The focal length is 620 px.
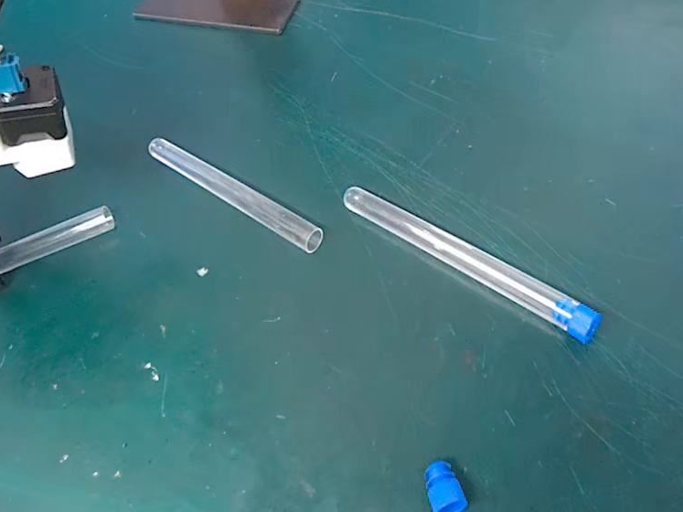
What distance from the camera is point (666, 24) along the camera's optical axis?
0.411 metres

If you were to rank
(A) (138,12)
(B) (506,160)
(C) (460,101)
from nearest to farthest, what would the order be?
(B) (506,160) → (C) (460,101) → (A) (138,12)

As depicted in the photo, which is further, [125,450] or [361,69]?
[361,69]

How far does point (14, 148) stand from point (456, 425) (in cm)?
26.4

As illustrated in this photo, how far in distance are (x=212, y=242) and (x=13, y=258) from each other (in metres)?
0.139

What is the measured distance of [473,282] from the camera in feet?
1.127

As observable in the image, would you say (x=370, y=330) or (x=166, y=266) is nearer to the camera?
(x=370, y=330)

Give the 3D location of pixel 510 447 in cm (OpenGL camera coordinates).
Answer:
(8.2, -8.5, -29.6)

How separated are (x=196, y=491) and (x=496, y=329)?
0.172 meters

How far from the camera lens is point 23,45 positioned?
55.1 cm

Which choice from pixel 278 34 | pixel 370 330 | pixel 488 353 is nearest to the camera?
pixel 488 353

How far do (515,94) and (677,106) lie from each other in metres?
0.101

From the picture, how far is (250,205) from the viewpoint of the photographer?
0.404 m

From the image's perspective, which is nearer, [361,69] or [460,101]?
[460,101]

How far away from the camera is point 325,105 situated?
17.26 inches

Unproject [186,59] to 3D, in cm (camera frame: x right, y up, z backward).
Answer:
(-12.2, 14.8, -49.5)

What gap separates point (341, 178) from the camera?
15.80 inches

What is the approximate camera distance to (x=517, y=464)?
29.1 cm

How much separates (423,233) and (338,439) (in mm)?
122

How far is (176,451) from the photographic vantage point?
1.084ft

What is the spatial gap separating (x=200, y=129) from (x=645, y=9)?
33.2 centimetres

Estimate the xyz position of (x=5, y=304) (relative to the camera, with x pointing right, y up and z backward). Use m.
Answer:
(-0.211, -0.027, -0.405)

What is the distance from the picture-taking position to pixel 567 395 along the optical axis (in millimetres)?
301
